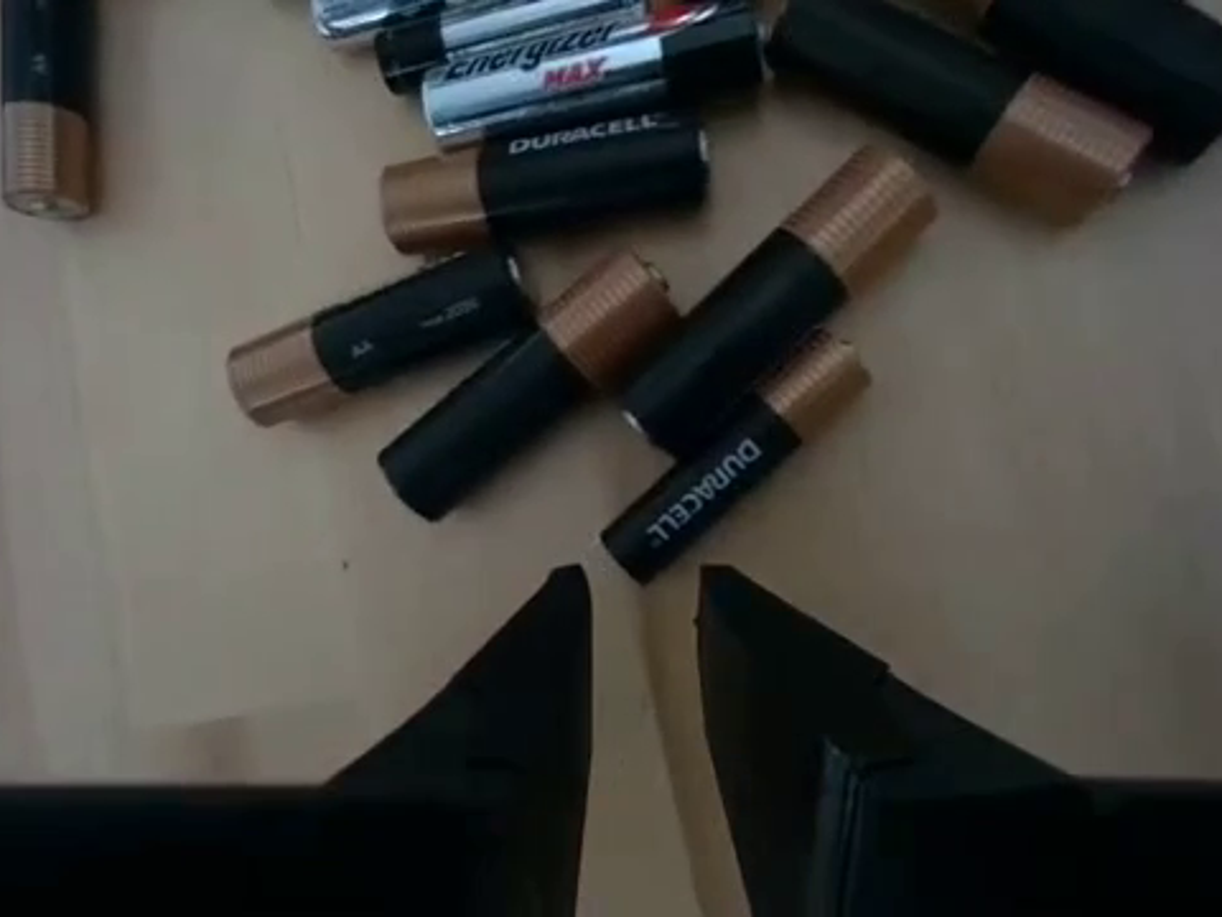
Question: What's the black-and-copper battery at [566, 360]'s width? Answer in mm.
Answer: ~13 mm

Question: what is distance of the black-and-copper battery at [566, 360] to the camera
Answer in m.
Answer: ~0.118 m

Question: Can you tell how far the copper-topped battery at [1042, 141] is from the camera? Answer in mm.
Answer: ~103 mm

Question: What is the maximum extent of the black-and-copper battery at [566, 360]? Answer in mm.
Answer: ~49 mm

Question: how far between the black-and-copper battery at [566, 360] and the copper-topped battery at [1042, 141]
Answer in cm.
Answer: ~6.7 cm

